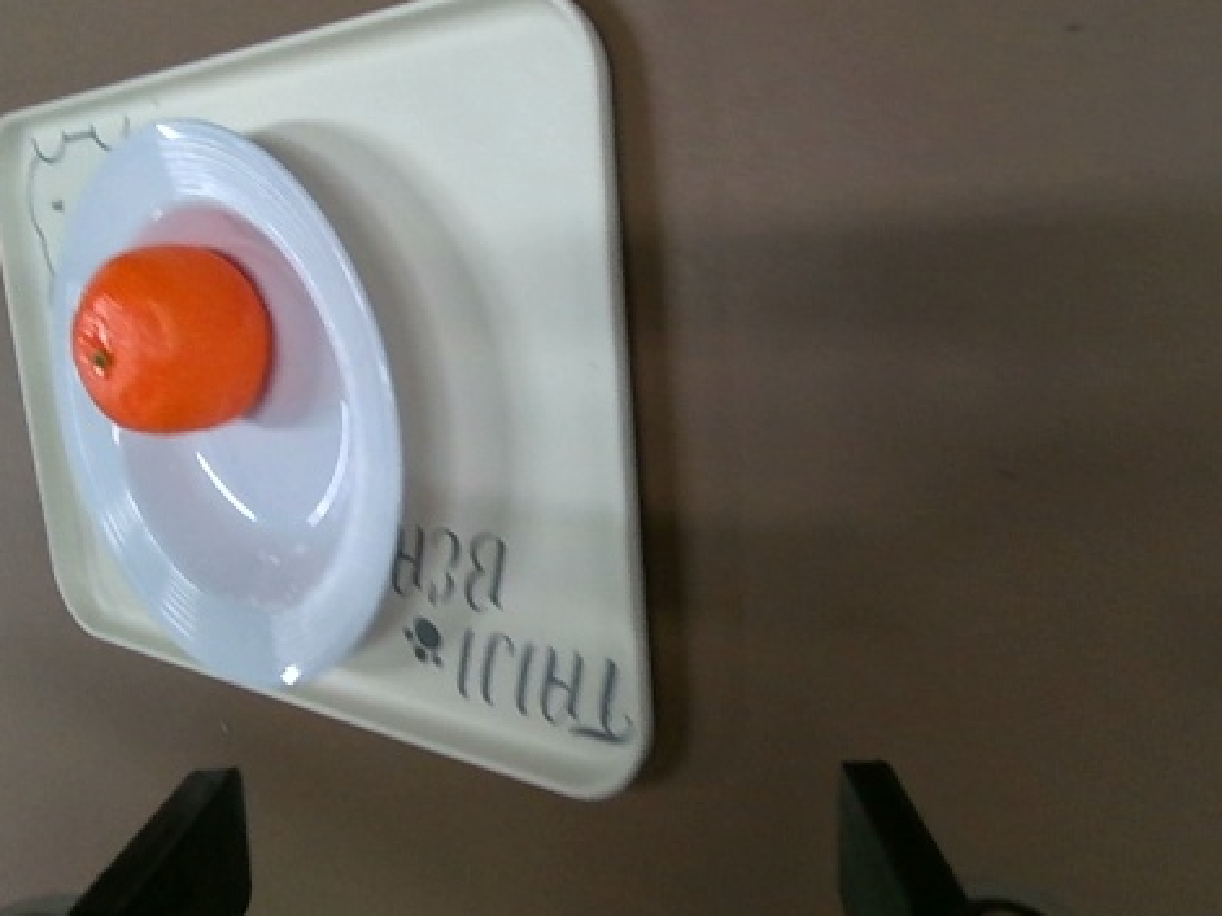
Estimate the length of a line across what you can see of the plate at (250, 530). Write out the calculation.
Physical size ≈ 22.0 cm
Edges: (164, 123), (289, 685)
Apparent size = √((289 - 164)² + (685 - 123)²) = 576 px
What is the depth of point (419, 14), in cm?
32.1
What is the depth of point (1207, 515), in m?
0.23
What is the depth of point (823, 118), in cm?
26.3
